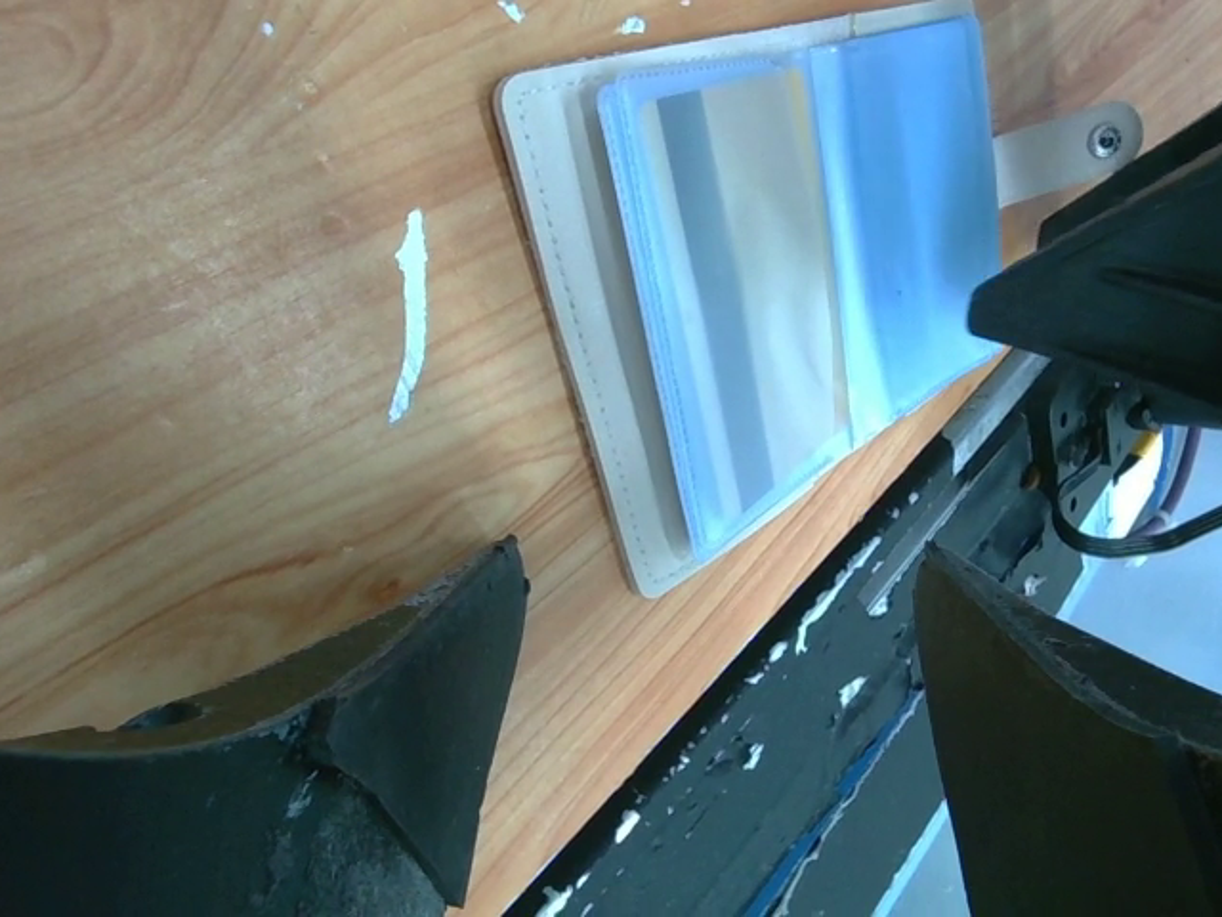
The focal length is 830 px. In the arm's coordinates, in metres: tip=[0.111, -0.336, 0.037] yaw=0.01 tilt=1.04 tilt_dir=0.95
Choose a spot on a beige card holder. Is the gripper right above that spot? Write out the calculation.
Beige card holder: at (1053, 153)
Where the gripper would land: (625, 539)
Error right in the picture: about 0.164 m
Error up in the picture: about 0.104 m
Picture right, in the arm's axes = (cos(yaw), sin(yaw)) = (cos(0.01), sin(0.01)) = (1.000, 0.010)
Picture up, in the arm's axes = (-sin(yaw), cos(yaw)) = (-0.010, 1.000)
Move = error right * picture right + error up * picture up = 0.164 * (1.000, 0.010) + 0.104 * (-0.010, 1.000) = (0.163, 0.106) m
Target = tip + move = (0.111, -0.336) + (0.163, 0.106) = (0.274, -0.230) m
Distance to move = sqrt(0.163^2 + 0.106^2) = 0.194 m
Lined up (within 0.02 m)? 0.194 >= 0.02, so no
